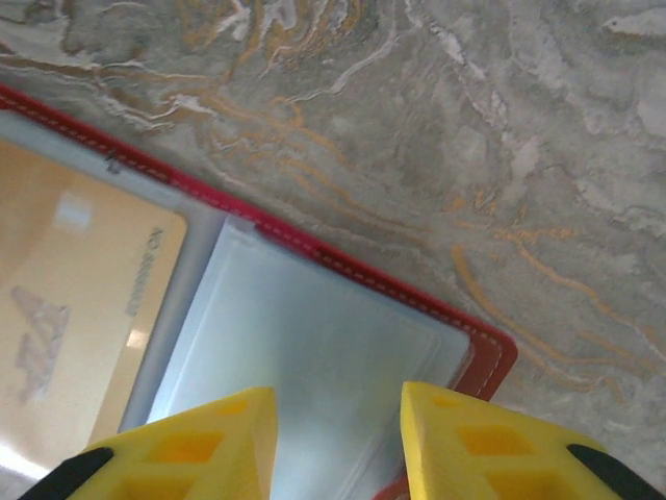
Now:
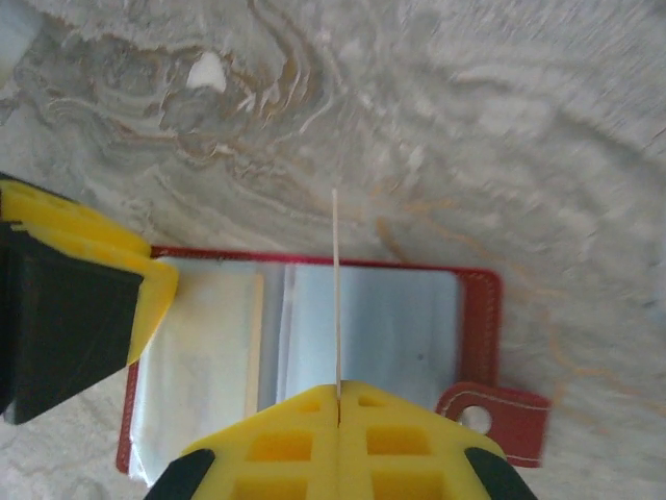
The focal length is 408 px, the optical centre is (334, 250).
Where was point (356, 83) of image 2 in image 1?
[438, 14]
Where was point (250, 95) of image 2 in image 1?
[240, 9]
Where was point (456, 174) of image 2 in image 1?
[585, 190]
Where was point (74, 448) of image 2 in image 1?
out of view
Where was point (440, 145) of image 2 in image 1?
[568, 141]
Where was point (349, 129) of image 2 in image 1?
[419, 96]
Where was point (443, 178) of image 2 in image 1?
[564, 194]
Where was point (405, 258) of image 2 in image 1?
[490, 307]
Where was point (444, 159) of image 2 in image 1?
[570, 165]
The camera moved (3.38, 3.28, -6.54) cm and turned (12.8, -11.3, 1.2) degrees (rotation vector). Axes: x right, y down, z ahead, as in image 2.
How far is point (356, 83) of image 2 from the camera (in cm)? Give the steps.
In image 1: (438, 14)
Lens distortion: small
With the camera's turn undone = (438, 14) rotated by (-12.8, 11.3, -1.2) degrees = (510, 109)
Parallax in x = 510 − 356 = 154 px
Pixels from centre = 510 − 334 = 176 px
Depth = (focal length × move right − pixels from centre × move ahead) ÷ parallax = (408 × 3.38 − 176 × (-6.54)) ÷ 154 = (1379.04 − (-1151.04)) ÷ 154 = 2530.08 ÷ 154 = 16.4 cm
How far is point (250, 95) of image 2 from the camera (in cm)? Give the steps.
In image 1: (240, 9)
Lens distortion: small
With the camera's turn undone = (240, 9) rotated by (-12.8, 11.3, -1.2) degrees = (324, 124)
Parallax in x = 324 − 250 = 74 px
Pixels from centre = 324 − 334 = -10 px
Depth = (focal length × move right − pixels from centre × move ahead) ÷ parallax = (408 × 3.38 − (-10) × (-6.54)) ÷ 74 = (1379.04 − 65.4) ÷ 74 = 1313.64 ÷ 74 = 17.8 cm
